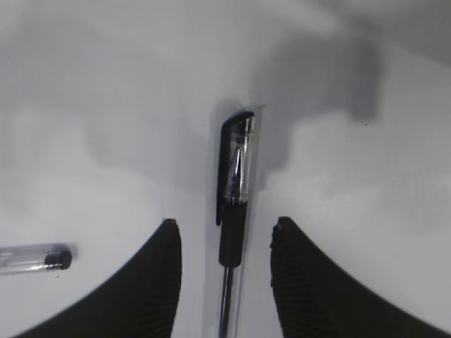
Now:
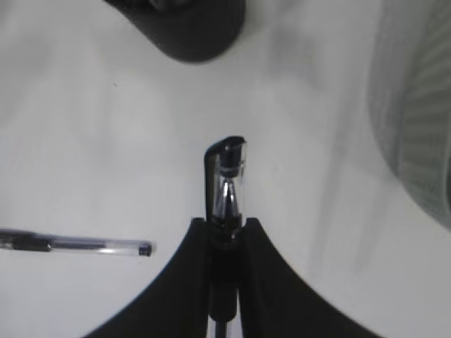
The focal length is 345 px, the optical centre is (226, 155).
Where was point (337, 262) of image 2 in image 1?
[393, 232]
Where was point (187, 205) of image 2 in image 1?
[113, 177]
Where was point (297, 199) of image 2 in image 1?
[314, 137]
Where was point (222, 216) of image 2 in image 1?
moved
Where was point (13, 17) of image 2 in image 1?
out of view
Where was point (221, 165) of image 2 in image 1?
moved
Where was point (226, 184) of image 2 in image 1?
moved
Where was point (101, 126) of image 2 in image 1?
out of view
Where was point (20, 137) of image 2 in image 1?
out of view
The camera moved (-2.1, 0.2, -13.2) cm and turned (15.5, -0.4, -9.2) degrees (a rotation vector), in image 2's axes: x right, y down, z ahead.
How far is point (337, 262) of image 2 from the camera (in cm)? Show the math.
Match in image 1: (393, 232)
Lens distortion: small
Without the rotation = (393, 232) rotated by (-15.5, 0.4, 9.2) degrees = (392, 370)
Parallax in y = 370 - 262 = 108 px
Pixels from centre = 370 - 155 = 215 px
Depth = (focal length * move down - pixels from centre * move ahead) / parallax = (345 * 0.2 - 215 * (-13.2)) / 108 = (69 - (-2838)) / 108 = 2907 / 108 = 26.9 cm
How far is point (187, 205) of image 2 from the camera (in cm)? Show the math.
Match in image 1: (113, 177)
Lens distortion: small
Without the rotation = (113, 177) rotated by (-15.5, 0.4, 9.2) degrees = (100, 255)
Parallax in x = 100 - 187 = -87 px
Pixels from centre = 100 - 226 = -126 px
Depth = (focal length * move right - pixels from centre * move ahead) / parallax = (345 * (-2.1) - (-126) * (-13.2)) / (-87) = (-724.5 - 1663.2) / (-87) = -2387.7 / (-87) = 27.4 cm
